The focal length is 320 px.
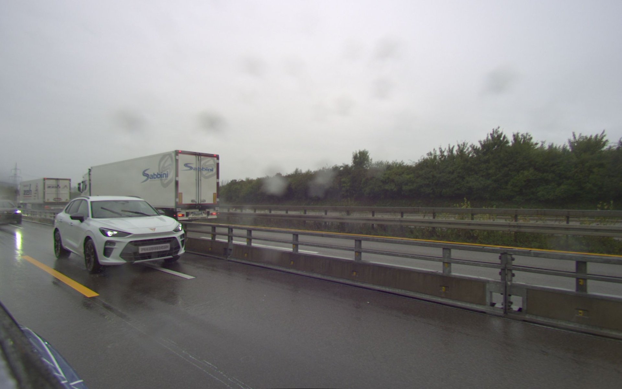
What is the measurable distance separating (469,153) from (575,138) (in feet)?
30.5

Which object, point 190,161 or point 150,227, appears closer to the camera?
point 150,227

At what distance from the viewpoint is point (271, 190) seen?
54.9 m

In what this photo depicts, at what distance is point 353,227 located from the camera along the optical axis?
1477 cm

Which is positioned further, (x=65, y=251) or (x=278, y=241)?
(x=278, y=241)

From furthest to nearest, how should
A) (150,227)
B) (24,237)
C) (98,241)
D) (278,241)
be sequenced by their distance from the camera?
(24,237) → (278,241) → (150,227) → (98,241)

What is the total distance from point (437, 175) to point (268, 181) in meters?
31.9

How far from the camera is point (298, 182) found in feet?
168

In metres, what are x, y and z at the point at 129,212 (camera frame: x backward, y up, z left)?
(-9.34, -0.52, 5.10)

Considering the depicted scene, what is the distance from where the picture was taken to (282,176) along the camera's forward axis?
186 feet

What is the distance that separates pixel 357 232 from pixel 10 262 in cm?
1164

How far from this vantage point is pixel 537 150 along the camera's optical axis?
3096 cm

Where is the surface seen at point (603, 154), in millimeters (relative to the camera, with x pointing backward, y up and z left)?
(-28288, 3336, -26046)

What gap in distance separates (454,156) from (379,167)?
33.8 ft

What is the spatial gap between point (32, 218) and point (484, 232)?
25.8 m

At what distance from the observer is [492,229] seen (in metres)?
10.7

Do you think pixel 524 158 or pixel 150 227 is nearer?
pixel 150 227

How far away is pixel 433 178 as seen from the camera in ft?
119

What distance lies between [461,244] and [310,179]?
42.1 metres

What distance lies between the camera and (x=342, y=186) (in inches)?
1765

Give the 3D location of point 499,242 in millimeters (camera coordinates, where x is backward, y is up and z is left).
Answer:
(-10744, -1578, -6412)

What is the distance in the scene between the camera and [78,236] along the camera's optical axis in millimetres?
6894

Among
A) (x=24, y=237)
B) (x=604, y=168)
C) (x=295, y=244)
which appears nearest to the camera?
(x=295, y=244)
